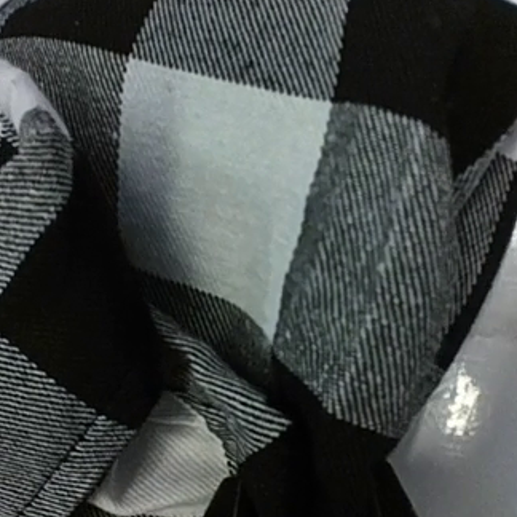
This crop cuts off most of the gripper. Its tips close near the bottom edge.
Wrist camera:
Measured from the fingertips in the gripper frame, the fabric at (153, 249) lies 0.9 inches left, 1.6 inches up and 0.9 inches forward.
